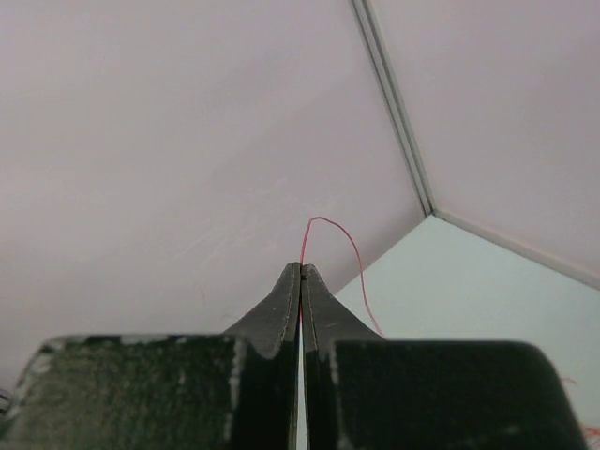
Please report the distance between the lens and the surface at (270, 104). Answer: around 74.5 centimetres
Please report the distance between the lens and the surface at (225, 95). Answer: around 70.0 centimetres
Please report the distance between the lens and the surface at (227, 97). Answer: around 70.2 centimetres
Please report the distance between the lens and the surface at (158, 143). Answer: around 67.9 centimetres
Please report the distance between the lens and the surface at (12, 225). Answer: around 62.2 centimetres
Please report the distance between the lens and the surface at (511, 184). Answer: around 72.4 centimetres
